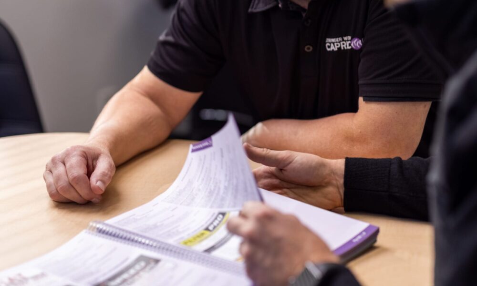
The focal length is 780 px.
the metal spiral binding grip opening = 0.016 m.
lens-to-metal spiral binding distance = 1.035 m.
